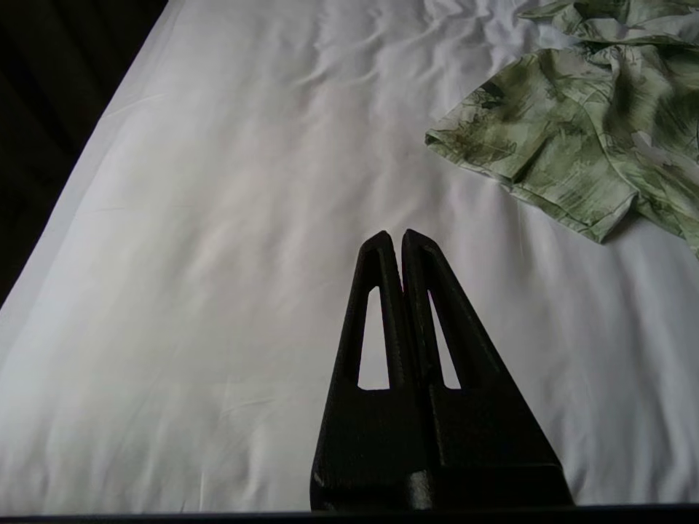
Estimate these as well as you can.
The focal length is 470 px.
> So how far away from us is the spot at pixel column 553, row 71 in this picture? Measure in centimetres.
50.2
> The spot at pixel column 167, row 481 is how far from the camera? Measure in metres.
0.261
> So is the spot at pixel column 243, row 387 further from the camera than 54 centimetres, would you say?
no
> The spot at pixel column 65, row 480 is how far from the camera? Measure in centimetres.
26.3
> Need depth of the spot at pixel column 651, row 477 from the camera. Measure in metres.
0.260
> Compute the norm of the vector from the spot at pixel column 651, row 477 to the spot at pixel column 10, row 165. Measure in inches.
57.5
